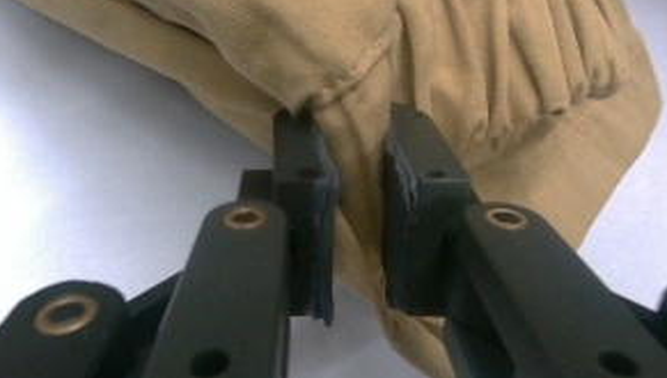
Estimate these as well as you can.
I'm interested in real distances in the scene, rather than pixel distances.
the point at x=416, y=72 to the point at x=239, y=97 straight line:
0.042m
estimated depth of the point at x=562, y=193:
0.152m
the point at x=658, y=143 to the point at x=420, y=12 straight line:
0.114m
the point at x=118, y=216 distance from the point at x=83, y=88:
0.041m
the point at x=118, y=216 depth:
0.130m
the point at x=83, y=88 depth:
0.141m
camera depth of the point at x=416, y=72:
0.117m
